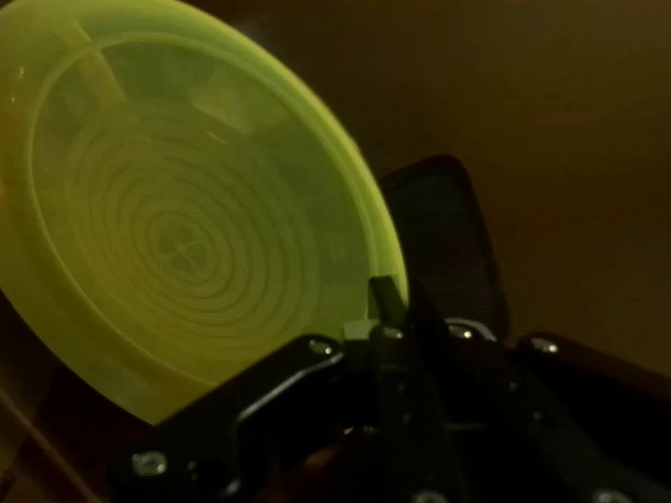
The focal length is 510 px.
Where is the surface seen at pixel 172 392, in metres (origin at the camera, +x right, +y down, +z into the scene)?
(-0.082, 0.071, 0.252)

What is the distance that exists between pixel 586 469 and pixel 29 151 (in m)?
0.215

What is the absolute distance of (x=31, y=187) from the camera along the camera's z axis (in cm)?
21.1

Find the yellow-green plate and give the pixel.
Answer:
[184, 209]

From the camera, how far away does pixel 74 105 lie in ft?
0.615

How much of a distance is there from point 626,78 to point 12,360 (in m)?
0.829

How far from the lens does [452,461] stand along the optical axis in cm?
7.8

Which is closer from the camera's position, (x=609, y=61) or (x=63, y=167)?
(x=63, y=167)

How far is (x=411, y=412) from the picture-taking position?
0.092 m

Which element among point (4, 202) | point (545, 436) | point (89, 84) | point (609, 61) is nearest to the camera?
point (545, 436)

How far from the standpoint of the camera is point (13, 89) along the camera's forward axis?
0.600ft

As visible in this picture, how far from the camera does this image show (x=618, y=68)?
29.83 inches

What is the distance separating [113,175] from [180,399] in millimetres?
115

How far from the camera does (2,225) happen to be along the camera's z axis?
21.9 centimetres

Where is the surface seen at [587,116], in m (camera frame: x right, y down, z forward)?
(0.379, -0.204, 0.801)

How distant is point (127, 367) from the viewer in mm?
252

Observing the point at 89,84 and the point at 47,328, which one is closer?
the point at 89,84

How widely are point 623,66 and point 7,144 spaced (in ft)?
2.636
